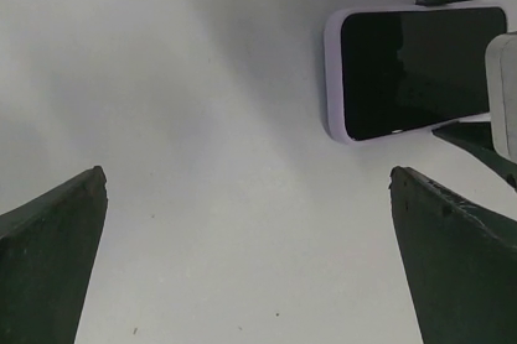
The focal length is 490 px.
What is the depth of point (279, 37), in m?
0.251
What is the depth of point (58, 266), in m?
0.114
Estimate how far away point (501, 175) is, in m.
0.239
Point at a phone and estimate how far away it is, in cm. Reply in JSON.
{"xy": [403, 64], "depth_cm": 27.9}
